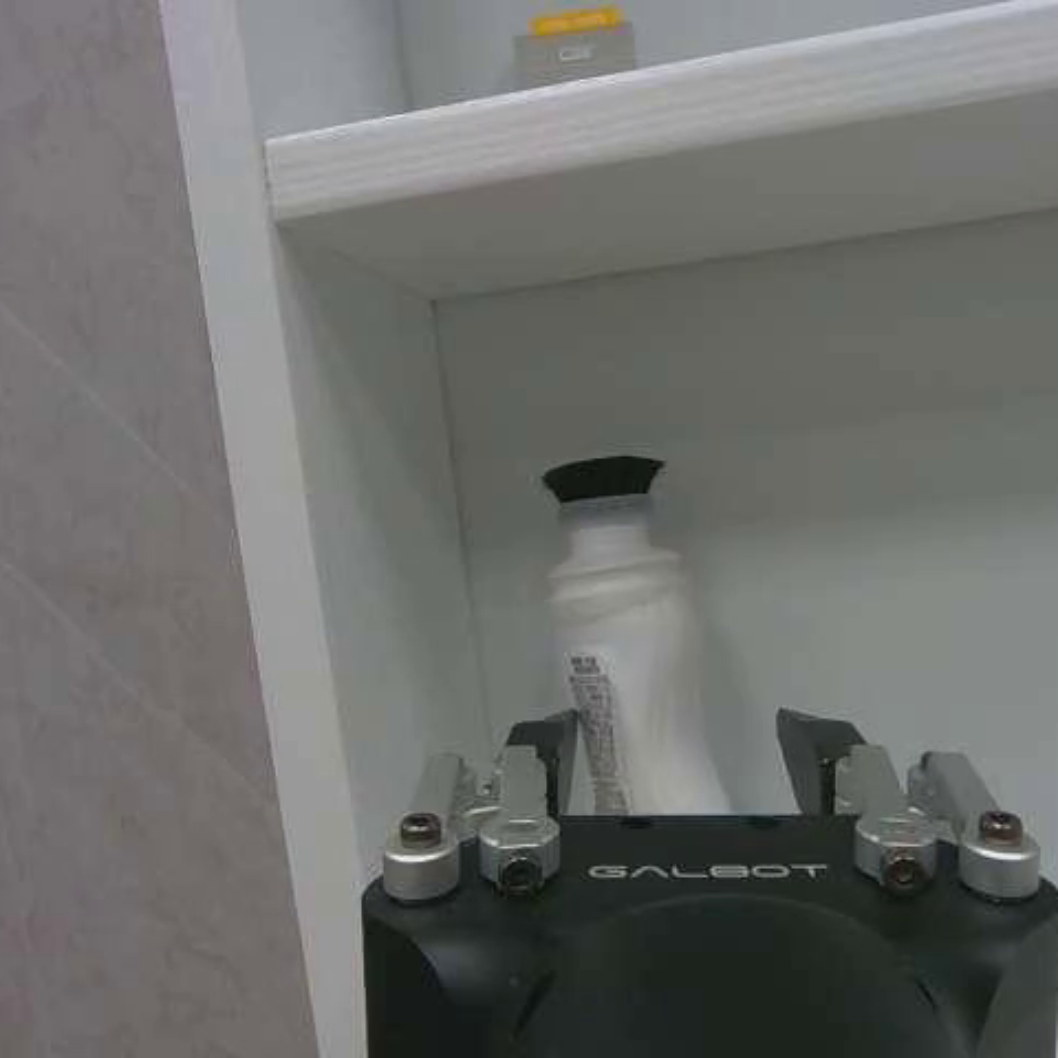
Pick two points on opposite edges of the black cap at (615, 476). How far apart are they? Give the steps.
Physical size ≈ 2.9 cm
Opposite edges: (545, 482), (657, 473)
Size in pixels = √((657 − 545)² + (482 − 473)²) = 112 px
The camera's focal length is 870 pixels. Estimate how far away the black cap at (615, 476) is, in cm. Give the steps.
Depth = focal length × physical size ÷ size in pixels = 870 × 2.9 ÷ 112 = 22.5 cm
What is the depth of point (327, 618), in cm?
18.9
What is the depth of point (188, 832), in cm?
31.5
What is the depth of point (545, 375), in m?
0.27
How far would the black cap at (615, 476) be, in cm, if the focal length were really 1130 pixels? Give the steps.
Depth = focal length × physical size ÷ size in pixels = 1130 × 2.9 ÷ 112 = 29.3 cm
